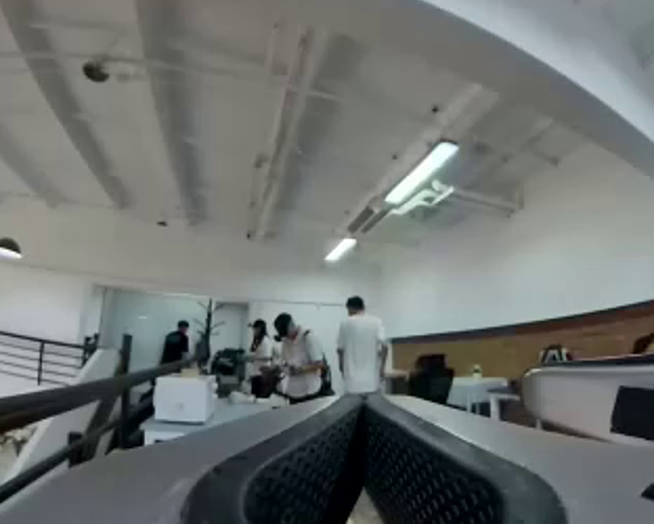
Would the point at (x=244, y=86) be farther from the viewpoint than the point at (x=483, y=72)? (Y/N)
Y.
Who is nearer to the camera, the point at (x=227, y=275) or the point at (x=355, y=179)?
The point at (x=355, y=179).
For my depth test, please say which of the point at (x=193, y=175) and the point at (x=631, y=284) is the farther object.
The point at (x=193, y=175).
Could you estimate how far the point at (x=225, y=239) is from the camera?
6.21 m.
